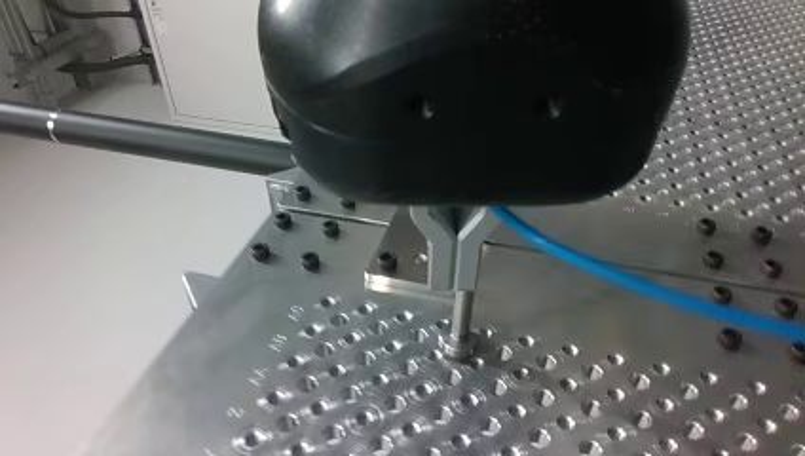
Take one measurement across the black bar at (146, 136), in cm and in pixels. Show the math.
Physical size ≈ 2.7 cm
Edges: (144, 155), (148, 123)
Size in the image = √((148 − 144)² + (155 − 123)²) = 32 px
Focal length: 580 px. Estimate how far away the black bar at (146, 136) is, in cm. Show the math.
Depth = focal length × physical size ÷ size in the image = 580 × 2.7 ÷ 32 = 48.9 cm
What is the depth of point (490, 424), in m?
0.24
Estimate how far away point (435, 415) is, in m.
0.24
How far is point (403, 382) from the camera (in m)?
0.25
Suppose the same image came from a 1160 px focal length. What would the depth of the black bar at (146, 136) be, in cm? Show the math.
Depth = focal length × physical size ÷ size in the image = 1160 × 2.7 ÷ 32 = 97.9 cm
